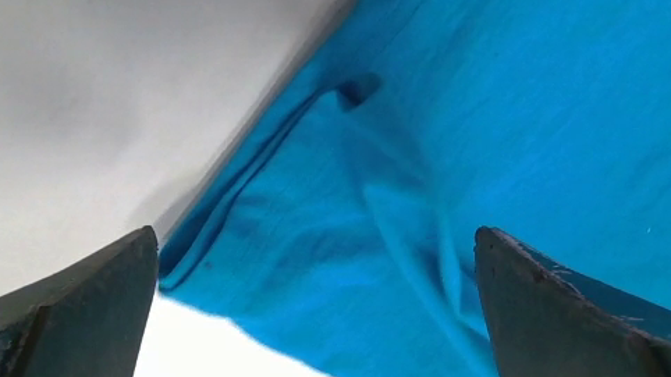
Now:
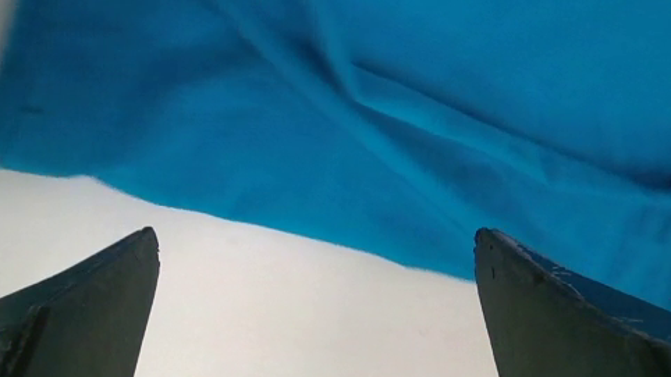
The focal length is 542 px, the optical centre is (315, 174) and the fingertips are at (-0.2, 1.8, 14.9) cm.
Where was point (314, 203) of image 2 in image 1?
[390, 373]
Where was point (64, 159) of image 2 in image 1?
[216, 302]
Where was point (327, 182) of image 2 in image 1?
[406, 358]
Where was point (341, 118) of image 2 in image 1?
[436, 314]
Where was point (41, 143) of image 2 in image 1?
[204, 288]
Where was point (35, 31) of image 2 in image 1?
[229, 203]
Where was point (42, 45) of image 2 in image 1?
[229, 214]
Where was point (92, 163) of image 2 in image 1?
[235, 309]
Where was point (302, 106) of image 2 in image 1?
[407, 295]
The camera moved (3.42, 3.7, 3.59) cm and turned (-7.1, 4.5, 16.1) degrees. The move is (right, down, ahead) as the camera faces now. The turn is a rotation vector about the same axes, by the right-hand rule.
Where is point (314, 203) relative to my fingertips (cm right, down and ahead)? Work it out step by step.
Match in image 1: (390, 373)
Lens distortion: small
With the camera's turn undone = (390, 373) rotated by (7.1, -4.5, -16.1) degrees = (386, 278)
Shift in y = 278 - 203 = 75 px
Pixels from centre = 278 - 174 = 104 px
Depth = (focal length * move down - pixels from centre * move ahead) / shift = (542 * 3.7 - 104 * 3.59) / 75 = (2005.4 - 373.36) / 75 = 1632.04 / 75 = 21.8 cm
Right of the camera = (x - centre x) * depth / focal length = (314 - 315) * 21.8 / 542 = 0.0 cm
Down from the camera = (y - centre y) * depth / focal length = (203 - 174) * 21.8 / 542 = 1.2 cm
From the fingertips = (right, down, depth) - fingertips = (0.0, 1.2, 21.8) - (-0.2, 1.8, 14.9) = (0.2, -0.6, 6.9) cm
Between the fingers? no
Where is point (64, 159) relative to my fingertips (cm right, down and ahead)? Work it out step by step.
Match in image 1: (216, 302)
Lens distortion: small
With the camera's turn undone = (216, 302) rotated by (7.1, -4.5, -16.1) degrees = (205, 263)
Shift in x = 205 - 64 = 141 px
Pixels from centre = 205 - 315 = -110 px
Depth = (focal length * move right - pixels from centre * move ahead) / shift = (542 * 3.42 - (-110) * 3.59) / 141 = (1853.64 - (-394.9)) / 141 = 2248.54 / 141 = 15.9 cm
Right of the camera = (x - centre x) * depth / focal length = (64 - 315) * 15.9 / 542 = -7.4 cm
Down from the camera = (y - centre y) * depth / focal length = (159 - 174) * 15.9 / 542 = -0.4 cm
From the fingertips = (right, down, depth) - fingertips = (-7.4, -0.4, 15.9) - (-0.2, 1.8, 14.9) = (-7.2, -2.2, 1.0) cm
Between the fingers? no
